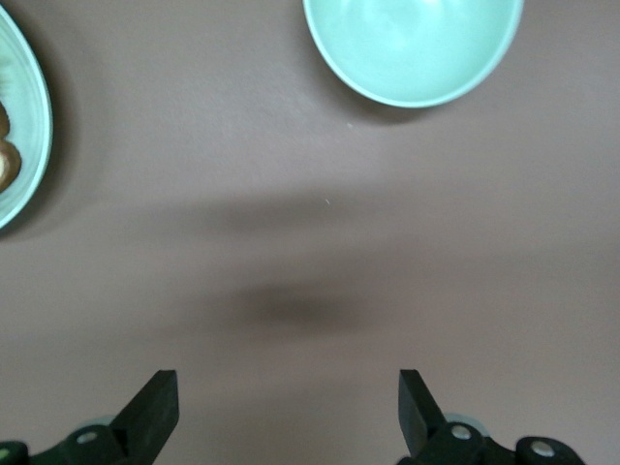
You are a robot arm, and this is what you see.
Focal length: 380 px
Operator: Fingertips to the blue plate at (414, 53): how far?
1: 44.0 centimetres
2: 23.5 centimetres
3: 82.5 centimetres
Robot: 2: 23.5 centimetres
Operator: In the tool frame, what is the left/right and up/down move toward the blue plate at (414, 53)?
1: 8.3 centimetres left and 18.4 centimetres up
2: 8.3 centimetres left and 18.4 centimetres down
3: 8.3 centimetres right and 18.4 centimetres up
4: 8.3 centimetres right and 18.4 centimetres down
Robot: 3: 8.3 centimetres right and 18.4 centimetres up
